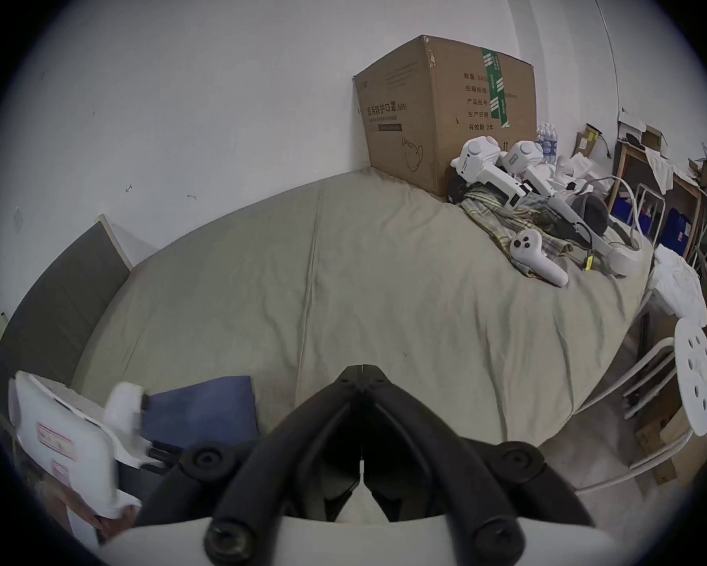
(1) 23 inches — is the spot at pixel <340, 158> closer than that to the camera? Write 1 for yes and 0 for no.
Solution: 0
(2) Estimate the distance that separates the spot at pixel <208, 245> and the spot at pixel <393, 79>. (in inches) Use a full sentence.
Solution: Measured point to point, the spot at pixel <208, 245> and the spot at pixel <393, 79> are 34.8 inches apart.
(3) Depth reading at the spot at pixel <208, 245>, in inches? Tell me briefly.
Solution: The spot at pixel <208, 245> sits 28.0 inches from the camera.
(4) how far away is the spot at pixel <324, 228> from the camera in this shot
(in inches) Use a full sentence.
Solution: From the lens, the spot at pixel <324, 228> is about 22.6 inches away.
